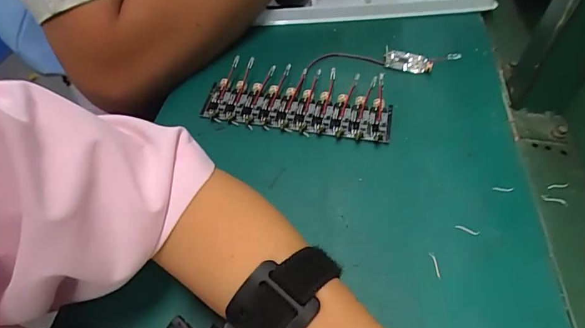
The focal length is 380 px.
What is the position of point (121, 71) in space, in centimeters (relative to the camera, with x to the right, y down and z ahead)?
(-14.6, -7.9, 32.8)

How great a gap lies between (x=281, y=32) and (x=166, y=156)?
0.283 m

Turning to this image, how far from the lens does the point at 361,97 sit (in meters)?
0.338

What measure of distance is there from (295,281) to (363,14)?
344mm

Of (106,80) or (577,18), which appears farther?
(106,80)

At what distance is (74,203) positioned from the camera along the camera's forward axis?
0.173 meters

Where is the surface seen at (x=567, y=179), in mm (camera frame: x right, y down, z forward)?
(209, 12, 293)

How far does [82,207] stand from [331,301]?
0.121 metres

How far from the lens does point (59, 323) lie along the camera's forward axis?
227 millimetres

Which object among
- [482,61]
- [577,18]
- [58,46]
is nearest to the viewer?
[577,18]

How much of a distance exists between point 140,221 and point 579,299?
26.2cm

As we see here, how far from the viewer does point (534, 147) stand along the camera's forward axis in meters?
0.320

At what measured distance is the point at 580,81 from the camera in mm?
314

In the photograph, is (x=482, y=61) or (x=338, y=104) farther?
(x=482, y=61)

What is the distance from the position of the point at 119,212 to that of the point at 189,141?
0.057 metres

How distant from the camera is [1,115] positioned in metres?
0.150

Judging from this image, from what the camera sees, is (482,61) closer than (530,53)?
No

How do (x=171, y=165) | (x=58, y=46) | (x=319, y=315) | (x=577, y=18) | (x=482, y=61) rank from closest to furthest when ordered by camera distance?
(x=319, y=315) → (x=171, y=165) → (x=577, y=18) → (x=58, y=46) → (x=482, y=61)

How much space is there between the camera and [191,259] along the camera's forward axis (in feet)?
0.642

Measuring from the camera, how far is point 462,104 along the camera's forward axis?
1.135ft

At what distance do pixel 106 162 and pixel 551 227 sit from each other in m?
0.288

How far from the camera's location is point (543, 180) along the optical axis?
11.60 inches

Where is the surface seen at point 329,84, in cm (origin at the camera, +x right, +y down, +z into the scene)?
(3.3, -7.2, 34.7)
